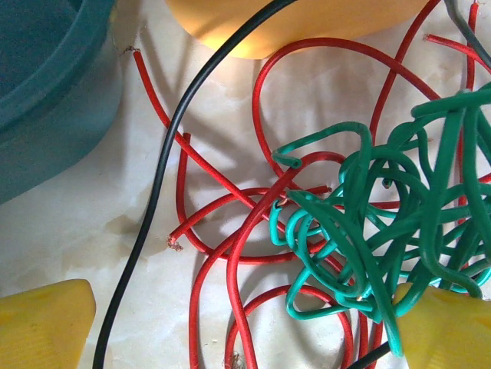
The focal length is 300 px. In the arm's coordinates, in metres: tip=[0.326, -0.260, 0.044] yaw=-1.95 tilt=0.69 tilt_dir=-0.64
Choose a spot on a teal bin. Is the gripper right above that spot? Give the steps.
Teal bin: at (62, 81)
Where the gripper would land: (233, 290)
Error right in the image ≈ -0.046 m
Error up in the image ≈ 0.047 m
Image right, in the arm's axes = (cos(yaw), sin(yaw)) = (cos(-1.95), sin(-1.95)) = (-0.370, -0.929)
Image up, in the arm's axes = (-sin(yaw), cos(yaw)) = (0.929, -0.370)
Move = error right × image right + error up × image up = -0.046 × (-0.370, -0.929) + 0.047 × (0.929, -0.370) = (0.061, 0.025) m
Goal = tip + move = (0.326, -0.260) + (0.061, 0.025) = (0.387, -0.235) m
Length of the move = √(0.061² + 0.025²) = 0.066 m
Lined up (within 0.02 m)? 0.066 ≥ 0.02, so no
